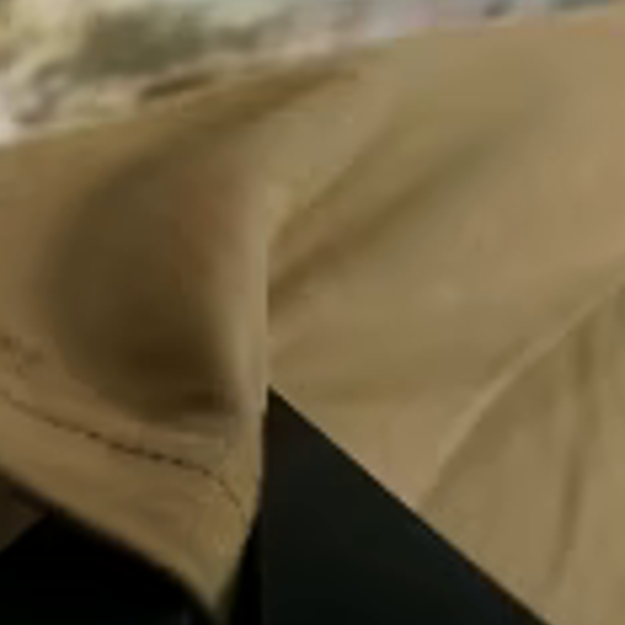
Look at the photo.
Does the camera see point 82,61 at a greater distance than point 381,542?

Yep.

Point 125,82 — depth in inches?

11.2 inches.

Is point 189,50 less than 5.1 inches away from where the picture was taken?

Nope.

Camera distance of point 29,72 in inches?

10.3 inches.

